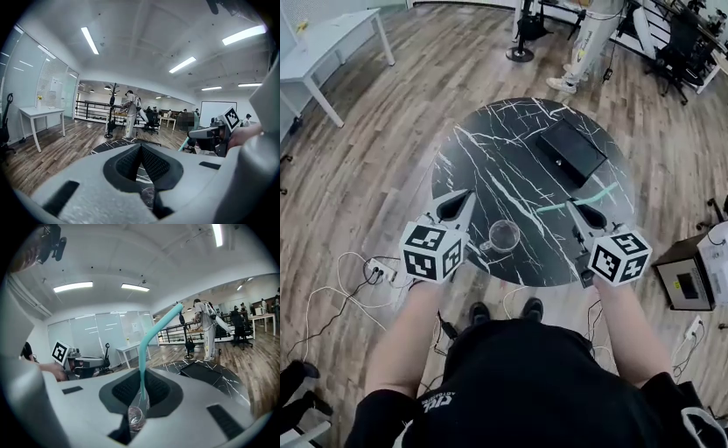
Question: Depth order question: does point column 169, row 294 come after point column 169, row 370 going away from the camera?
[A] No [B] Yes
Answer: B

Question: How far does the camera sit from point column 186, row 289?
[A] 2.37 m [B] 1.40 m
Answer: A

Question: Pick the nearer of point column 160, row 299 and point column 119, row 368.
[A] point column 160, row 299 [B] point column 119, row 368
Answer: B

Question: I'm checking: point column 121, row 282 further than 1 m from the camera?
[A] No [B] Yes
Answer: B

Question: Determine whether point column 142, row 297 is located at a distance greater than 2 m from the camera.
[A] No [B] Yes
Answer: B

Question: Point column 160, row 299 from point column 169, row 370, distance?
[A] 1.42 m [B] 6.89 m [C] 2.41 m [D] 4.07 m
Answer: D

